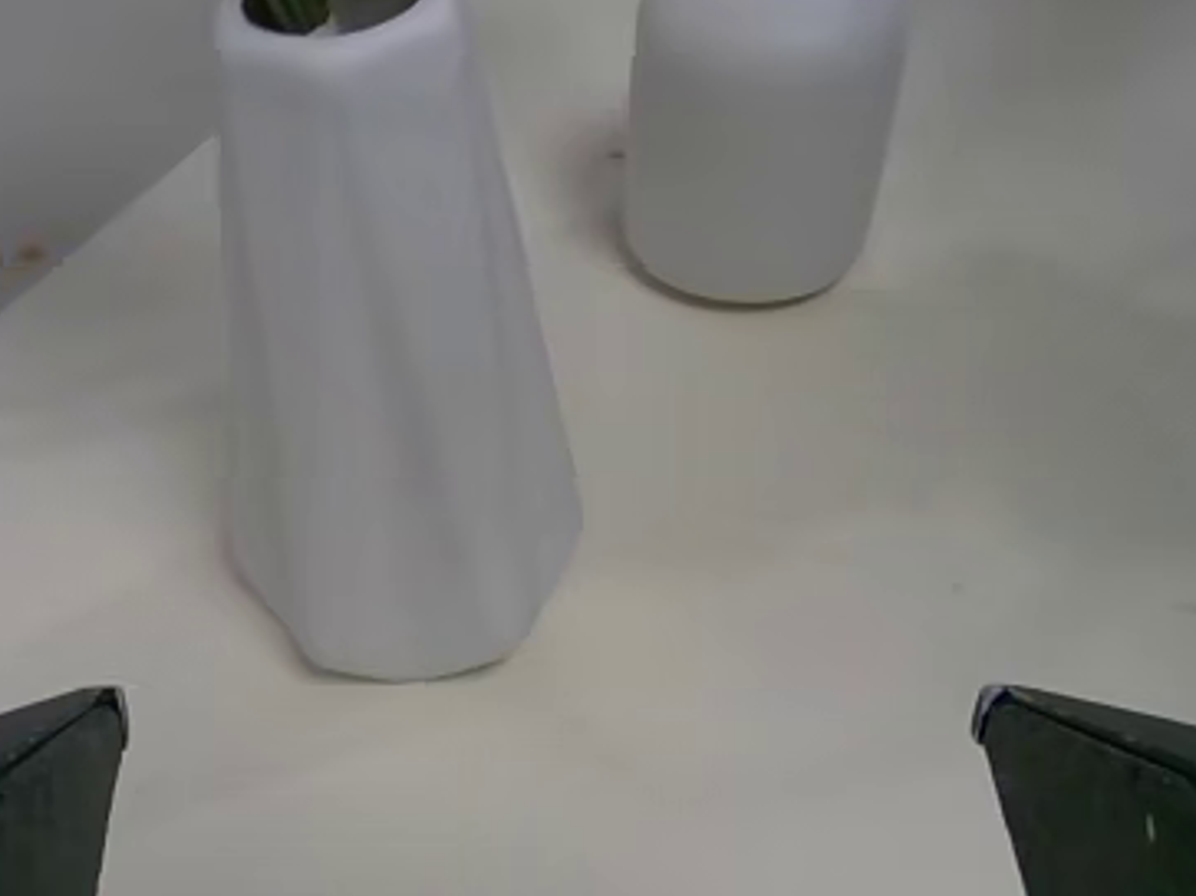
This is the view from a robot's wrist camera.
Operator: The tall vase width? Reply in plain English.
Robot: The physical width of the tall vase comes out to 5.7 cm.
